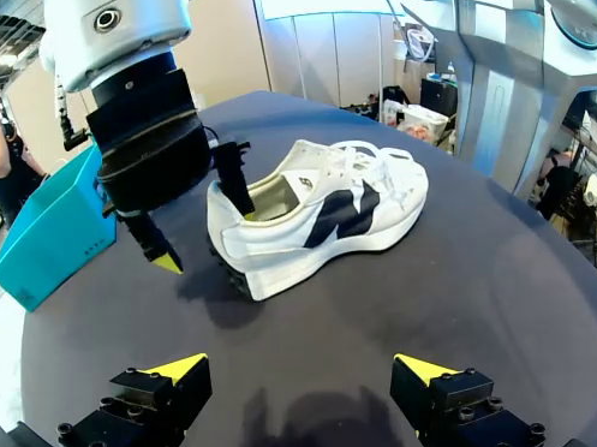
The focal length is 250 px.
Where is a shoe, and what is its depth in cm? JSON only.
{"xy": [350, 196], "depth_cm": 24.2}
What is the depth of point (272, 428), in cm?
18.8
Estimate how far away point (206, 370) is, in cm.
9.6
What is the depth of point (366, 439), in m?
0.17
